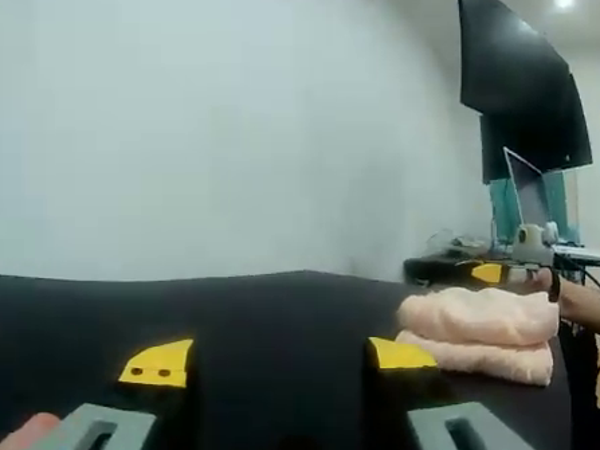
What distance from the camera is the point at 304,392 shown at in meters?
0.19

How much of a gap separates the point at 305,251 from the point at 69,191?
0.67m

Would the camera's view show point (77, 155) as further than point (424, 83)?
No

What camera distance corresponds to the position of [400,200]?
1.28 meters

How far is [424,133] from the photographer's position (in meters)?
1.52

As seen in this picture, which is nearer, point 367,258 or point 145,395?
point 145,395

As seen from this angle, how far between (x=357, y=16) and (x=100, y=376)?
1558 millimetres

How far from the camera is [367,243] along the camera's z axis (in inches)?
43.45

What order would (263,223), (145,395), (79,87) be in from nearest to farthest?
(145,395) → (79,87) → (263,223)

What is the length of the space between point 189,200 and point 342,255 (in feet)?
1.92

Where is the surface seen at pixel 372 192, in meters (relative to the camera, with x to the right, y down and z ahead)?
(0.294, -0.129, 1.120)

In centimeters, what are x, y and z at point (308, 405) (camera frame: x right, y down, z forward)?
(0.8, 12.8, 17.4)

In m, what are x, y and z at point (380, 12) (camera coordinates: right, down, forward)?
(0.504, -1.237, 1.284)

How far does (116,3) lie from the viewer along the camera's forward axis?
420 millimetres

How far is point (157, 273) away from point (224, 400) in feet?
1.58

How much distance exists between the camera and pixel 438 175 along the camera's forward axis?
5.389 feet

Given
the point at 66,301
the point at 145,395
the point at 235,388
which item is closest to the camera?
the point at 145,395

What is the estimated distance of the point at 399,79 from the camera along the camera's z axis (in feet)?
4.37

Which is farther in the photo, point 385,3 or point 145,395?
point 385,3

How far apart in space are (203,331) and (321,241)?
0.66 m

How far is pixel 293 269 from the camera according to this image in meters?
0.85

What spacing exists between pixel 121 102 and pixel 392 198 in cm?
110.2

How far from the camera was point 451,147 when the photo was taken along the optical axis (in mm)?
1896
